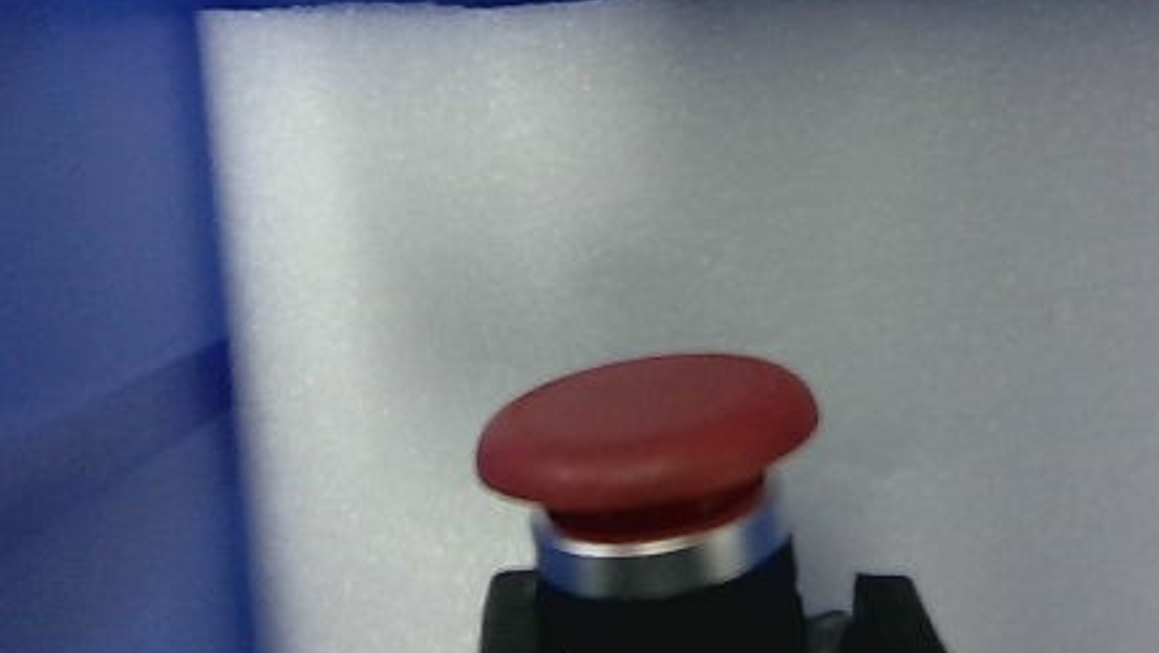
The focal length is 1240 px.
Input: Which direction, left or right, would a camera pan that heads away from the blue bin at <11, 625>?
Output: right
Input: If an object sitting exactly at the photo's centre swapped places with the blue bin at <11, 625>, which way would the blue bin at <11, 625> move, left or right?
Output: right
